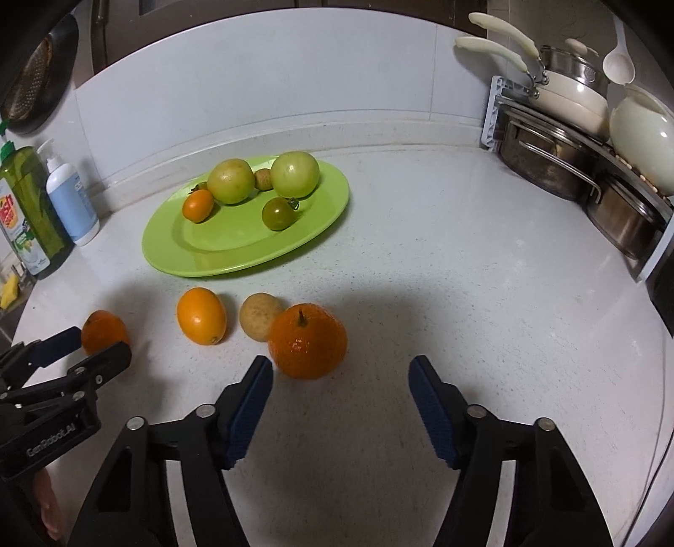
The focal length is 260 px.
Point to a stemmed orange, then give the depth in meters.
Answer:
(308, 342), 0.117 meters

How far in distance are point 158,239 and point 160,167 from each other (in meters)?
0.193

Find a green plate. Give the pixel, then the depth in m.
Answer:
(198, 257), 0.188 m

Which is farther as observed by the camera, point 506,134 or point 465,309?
point 506,134

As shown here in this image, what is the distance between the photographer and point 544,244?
218 millimetres

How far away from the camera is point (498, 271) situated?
19.1 centimetres

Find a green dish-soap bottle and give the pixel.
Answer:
[30, 211]

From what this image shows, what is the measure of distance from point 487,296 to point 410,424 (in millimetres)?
113

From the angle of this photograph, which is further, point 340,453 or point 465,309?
point 465,309

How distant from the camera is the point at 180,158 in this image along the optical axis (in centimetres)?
30.0

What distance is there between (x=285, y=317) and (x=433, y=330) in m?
0.093

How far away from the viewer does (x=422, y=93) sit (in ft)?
1.106

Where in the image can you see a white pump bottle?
[70,202]

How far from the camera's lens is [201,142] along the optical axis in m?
0.306

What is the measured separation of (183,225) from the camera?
23.5 centimetres

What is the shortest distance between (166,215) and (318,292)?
206 millimetres

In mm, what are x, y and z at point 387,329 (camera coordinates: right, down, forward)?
(29, 25, 159)

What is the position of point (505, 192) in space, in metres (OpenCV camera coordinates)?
(0.232, -0.137, 0.294)

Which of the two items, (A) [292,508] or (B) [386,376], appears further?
(B) [386,376]

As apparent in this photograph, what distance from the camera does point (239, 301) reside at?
0.175 meters

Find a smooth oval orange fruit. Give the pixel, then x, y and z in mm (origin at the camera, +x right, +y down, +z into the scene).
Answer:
[201,316], at (-81, 16, 135)

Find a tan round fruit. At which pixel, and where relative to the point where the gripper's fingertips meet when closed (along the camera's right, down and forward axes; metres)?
(259,317), offset (-0.046, -0.021, 0.011)

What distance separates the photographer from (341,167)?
0.321 metres
